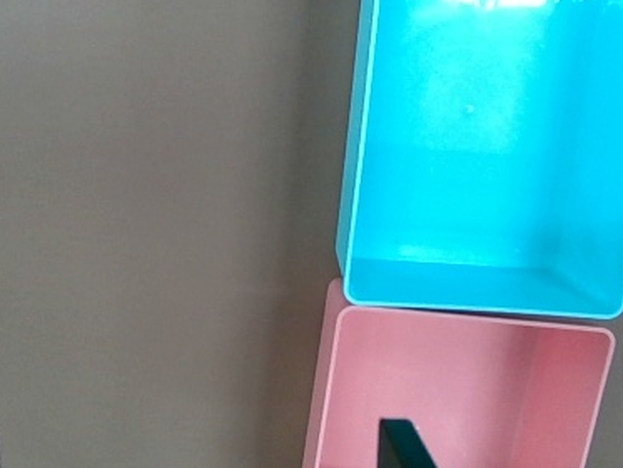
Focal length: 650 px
**Which is further into the scene, the spot at [92, 261] or the pink bin at [450, 445]? Answer in JSON.**
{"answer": "pink bin at [450, 445]"}

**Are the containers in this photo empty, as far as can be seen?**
Yes, they look empty

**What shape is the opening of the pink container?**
Rectangular with rounded corners

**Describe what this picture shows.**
A bright blue bin and a pink bin sit next to each other on a plain greyish-brown surface, seen from above, with a dark gripper tip poking in at the bottom edge.

**Work out how far the blue bin at [358, 127] is from the pink bin at [450, 445]. Use centimeters. Answer in JSON.**
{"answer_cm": 36.7}

